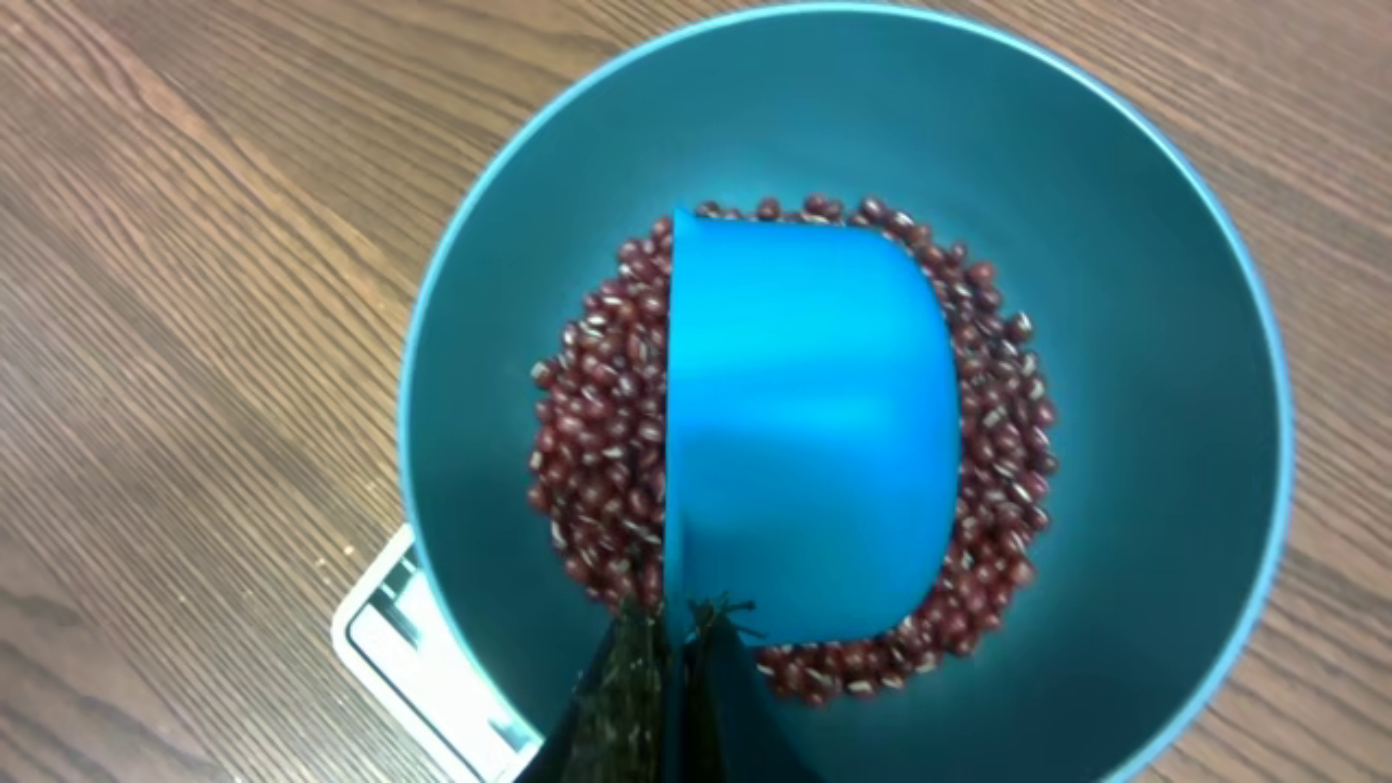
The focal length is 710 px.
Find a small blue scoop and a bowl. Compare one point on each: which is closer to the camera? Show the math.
Small blue scoop: pixel (814, 444), depth ~ 10.5 cm
Bowl: pixel (842, 98), depth ~ 16.9 cm
Compare the depths: 10.5 < 16.9
Answer: small blue scoop
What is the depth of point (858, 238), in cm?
12.8
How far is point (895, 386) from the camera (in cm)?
10.8
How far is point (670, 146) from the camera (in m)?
0.177
